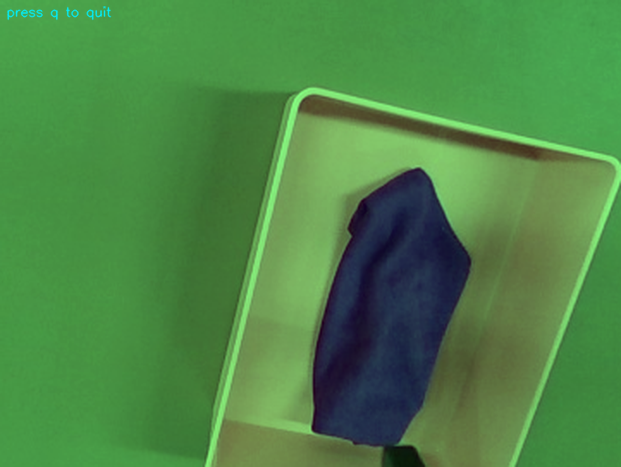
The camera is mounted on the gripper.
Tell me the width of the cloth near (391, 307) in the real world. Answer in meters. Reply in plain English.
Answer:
Maybe 0.106 metres.
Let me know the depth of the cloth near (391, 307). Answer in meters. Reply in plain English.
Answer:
Close to 0.562 metres.
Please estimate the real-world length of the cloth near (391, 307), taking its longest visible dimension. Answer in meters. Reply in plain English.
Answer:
That's around 0.234 metres.
